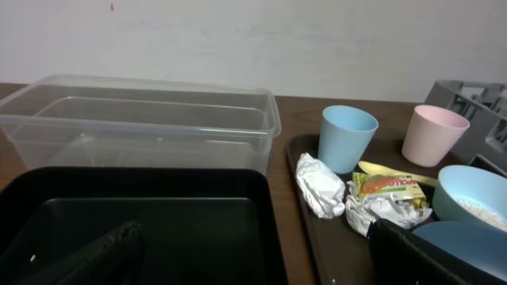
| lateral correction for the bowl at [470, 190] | Right |
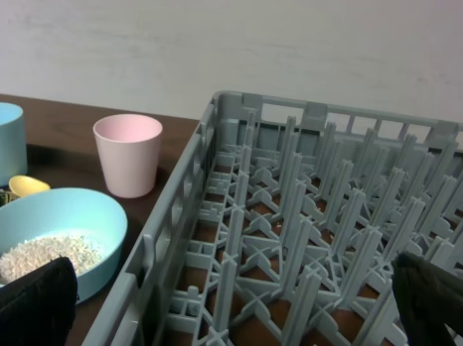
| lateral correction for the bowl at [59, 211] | Left |
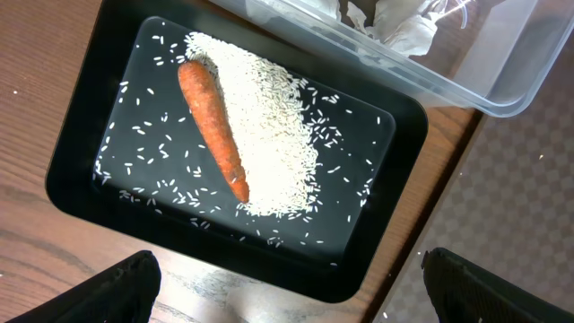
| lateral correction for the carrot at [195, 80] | Left |
